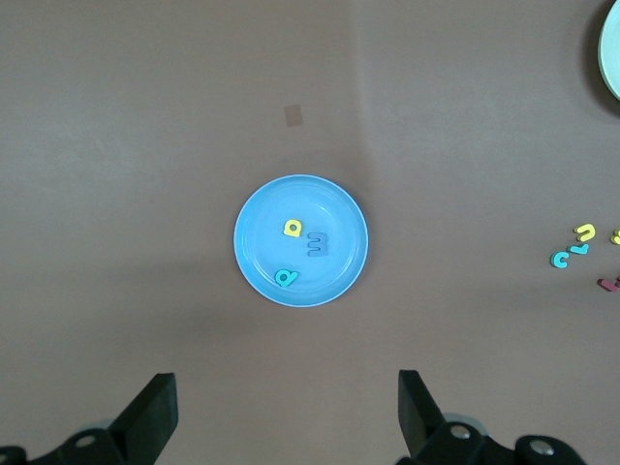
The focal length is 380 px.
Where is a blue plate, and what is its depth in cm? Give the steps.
Location: (342, 207)
Endpoints: (233, 241), (368, 241)
Apparent size = 368 - 233 = 135 px
Physical size ~ 20.0 cm
Distance from the camera = focal length * physical size / apparent size = 380 * 20.0 / 135 = 56.3 cm
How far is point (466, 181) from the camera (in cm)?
56.0
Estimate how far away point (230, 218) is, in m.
0.575
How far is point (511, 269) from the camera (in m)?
0.576
